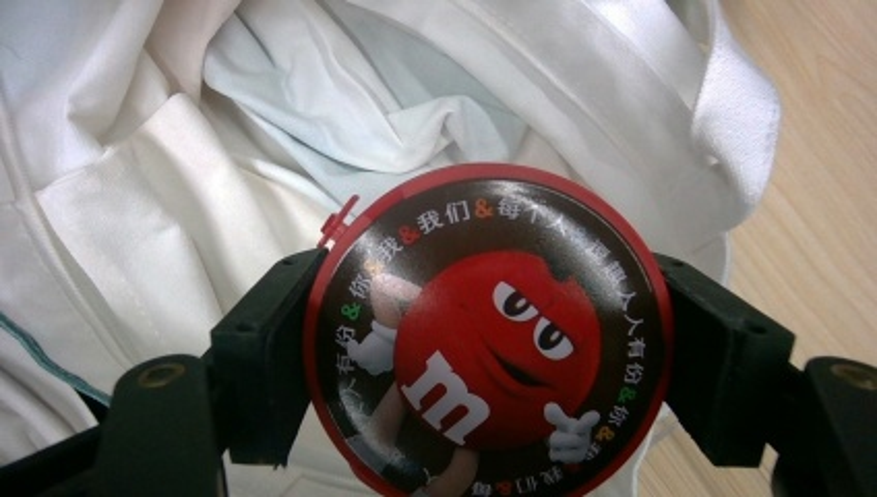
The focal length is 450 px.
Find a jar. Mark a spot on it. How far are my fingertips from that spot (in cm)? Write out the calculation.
Where the fingertips would meet: at (473, 282), depth ≈ 11.2 cm
Jar: at (487, 342), depth ≈ 6.7 cm
Forward = object depth − fingertip depth = 6.7 − 11.2 = -4.5 cm
Right of the fingertips ≈ -0.1 cm
Down from the fingertips ≈ 0.6 cm
Total distance = √(forward² + right² + down²) = √((-4.5)² + (-0.1)² + 0.6²) = 4.5 cm
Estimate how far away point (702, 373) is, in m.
0.068
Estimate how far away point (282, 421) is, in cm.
6.6
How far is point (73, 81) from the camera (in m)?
0.174
